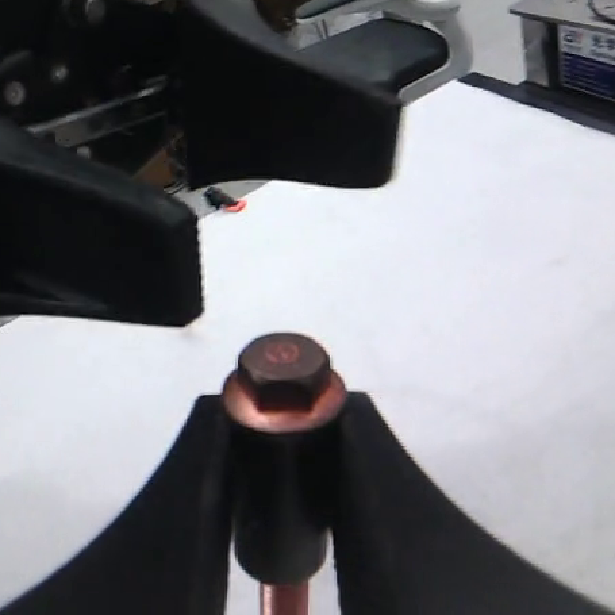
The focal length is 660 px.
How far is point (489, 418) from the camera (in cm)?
40.7
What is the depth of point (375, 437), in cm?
9.8
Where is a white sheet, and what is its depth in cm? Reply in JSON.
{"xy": [510, 293], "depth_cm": 48.4}
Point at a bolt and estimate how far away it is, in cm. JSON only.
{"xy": [285, 368], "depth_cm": 10.2}
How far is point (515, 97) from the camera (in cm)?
70.9
